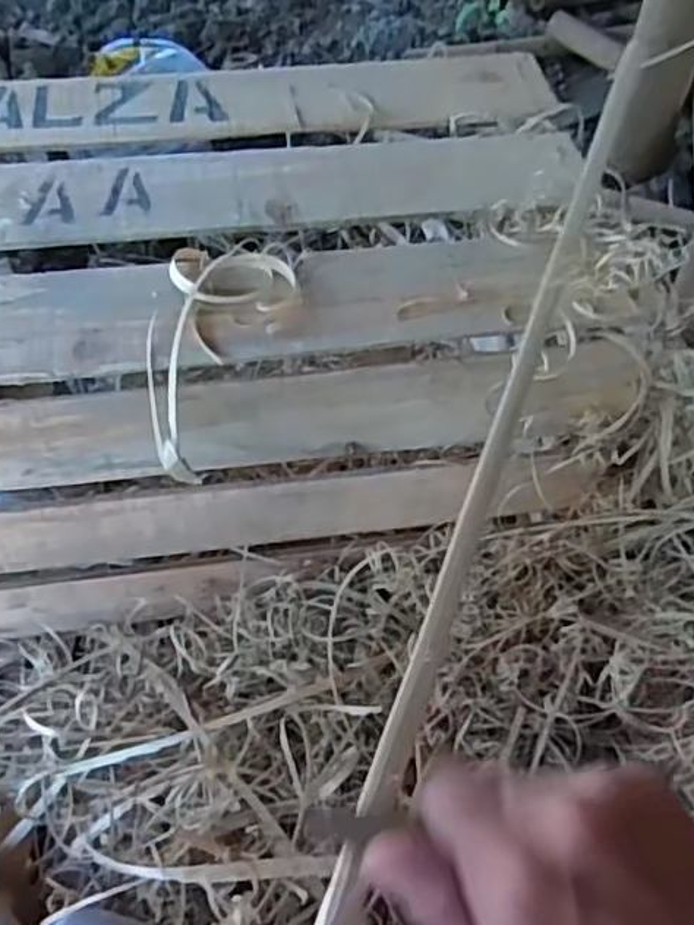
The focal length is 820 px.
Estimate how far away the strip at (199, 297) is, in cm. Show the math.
Edge pixels: (286, 252), (166, 474)
Real size ≈ 16.5 cm
Apparent size = √((286 - 166)² + (474 - 252)²) = 252 px
Depth = focal length · real size / apparent size = 820 · 16.5 / 252 = 53.7 cm
